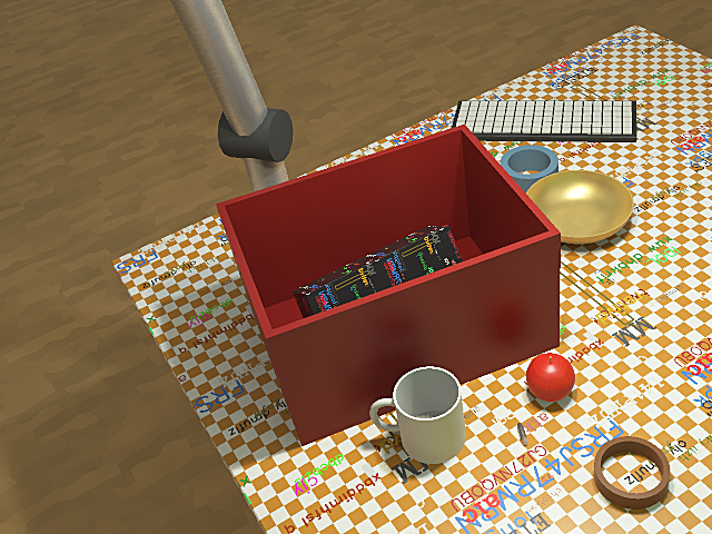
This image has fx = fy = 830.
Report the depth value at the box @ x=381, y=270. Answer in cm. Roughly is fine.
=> 116
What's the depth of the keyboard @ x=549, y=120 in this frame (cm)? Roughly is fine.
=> 162
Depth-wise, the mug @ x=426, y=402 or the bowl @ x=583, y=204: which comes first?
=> mug
